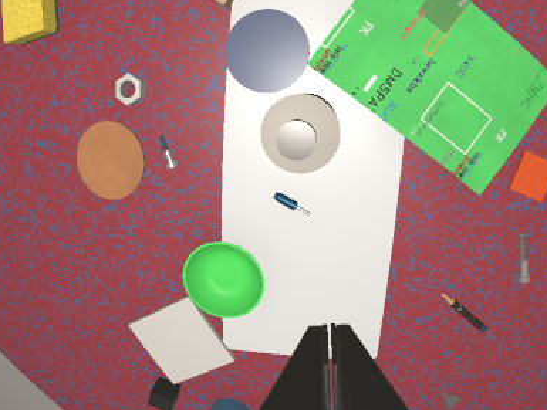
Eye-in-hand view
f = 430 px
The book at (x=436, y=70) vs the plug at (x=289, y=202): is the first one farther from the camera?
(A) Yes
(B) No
B
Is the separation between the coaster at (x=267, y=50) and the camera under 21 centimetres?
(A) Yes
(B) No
B
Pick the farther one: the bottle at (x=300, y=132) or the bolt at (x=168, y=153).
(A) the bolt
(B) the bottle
A
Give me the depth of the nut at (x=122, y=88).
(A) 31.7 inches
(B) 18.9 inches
B
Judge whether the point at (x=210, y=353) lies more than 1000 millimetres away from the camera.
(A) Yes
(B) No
B
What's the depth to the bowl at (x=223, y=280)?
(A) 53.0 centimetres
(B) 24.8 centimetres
A
